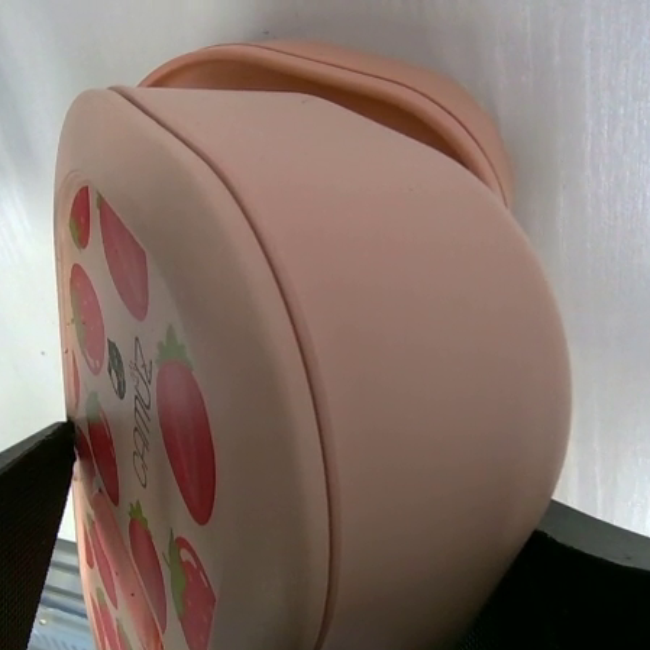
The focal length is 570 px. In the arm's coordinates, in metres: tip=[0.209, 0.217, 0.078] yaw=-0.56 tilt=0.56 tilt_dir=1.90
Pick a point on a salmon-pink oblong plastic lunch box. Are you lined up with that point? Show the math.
Salmon-pink oblong plastic lunch box: at (316, 355)
Going straight down, the gripper lands at: (229, 429)
Gap right in the image ≈ 0.037 m
Gap up in the image ≈ 0.061 m
Image right, in the arm's axes = (cos(yaw), sin(yaw)) = (cos(-0.56), sin(-0.56)) = (0.847, -0.531)
Image up, in the arm's axes = (-sin(yaw), cos(yaw)) = (0.531, 0.847)
Move = gap right × image right + gap up × image up = 0.037 × (0.847, -0.531) + 0.061 × (0.531, 0.847) = (0.064, 0.032) m
New position = tip + move = (0.209, 0.217) + (0.064, 0.032) = (0.273, 0.249) m
Length of the move = √(0.064² + 0.032²) = 0.072 m
Lined up (within 0.02 m)? 0.072 ≥ 0.02, so no
